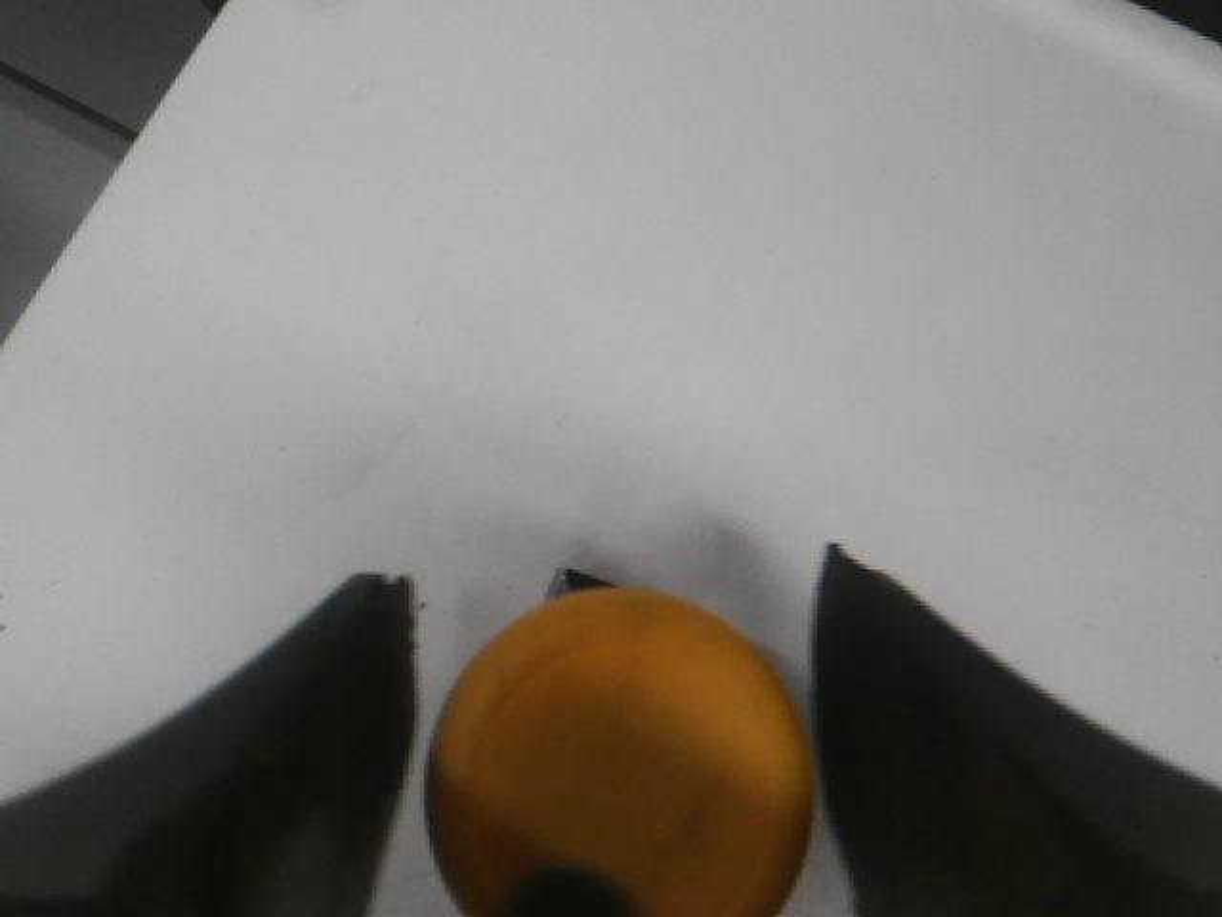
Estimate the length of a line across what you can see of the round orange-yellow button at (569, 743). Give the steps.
Physical size ≈ 3.8 cm
Edges: (432, 743), (808, 743)
Size in pixels = 808 - 432 = 376 px
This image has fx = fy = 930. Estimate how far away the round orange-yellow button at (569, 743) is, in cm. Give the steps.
Distance = focal length × physical size / size in pixels = 930 × 3.8 / 376 = 9.4 cm
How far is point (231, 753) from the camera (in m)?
0.08
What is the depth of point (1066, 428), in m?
0.17
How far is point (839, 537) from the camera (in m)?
0.17
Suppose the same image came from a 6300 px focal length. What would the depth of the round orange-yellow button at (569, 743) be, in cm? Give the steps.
Distance = focal length × physical size / size in pixels = 6300 × 3.8 / 376 = 63.7 cm
